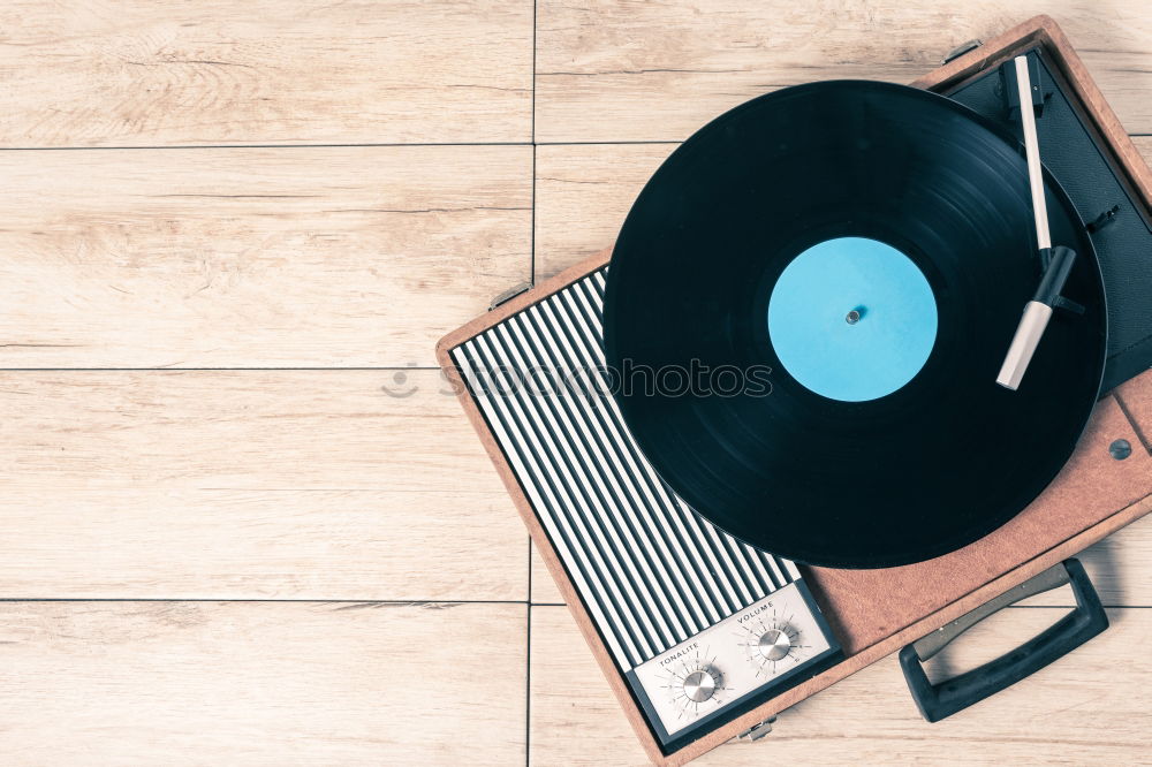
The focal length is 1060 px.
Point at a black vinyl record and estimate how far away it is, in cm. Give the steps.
Location: (809, 433)
Edges: (684, 143), (1016, 513)
Apparent span = sqrt((1016 - 684)**2 + (513 - 143)**2) = 497 px
Actual span ~ 29.4 cm
Distance from the camera = focal length * actual span / apparent span = 1060 * 29.4 / 497 = 62.7 cm
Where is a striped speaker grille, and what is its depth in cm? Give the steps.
Location: (604, 483)
Edges: (504, 320), (697, 631)
Apparent span = sqrt((697 - 504)**2 + (631 - 320)**2) = 366 px
Actual span ~ 22.6 cm
Distance from the camera = focal length * actual span / apparent span = 1060 * 22.6 / 366 = 65.5 cm
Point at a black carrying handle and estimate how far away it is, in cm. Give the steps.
Location: (1010, 661)
Edges: (914, 696), (1096, 594)
Apparent span = sqrt((1096 - 914)**2 + (696 - 594)**2) = 209 px
Actual span ~ 13.6 cm
Distance from the camera = focal length * actual span / apparent span = 1060 * 13.6 / 209 = 69.0 cm
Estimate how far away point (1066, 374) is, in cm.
61.1
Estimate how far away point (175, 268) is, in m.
0.847
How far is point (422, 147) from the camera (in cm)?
84.8
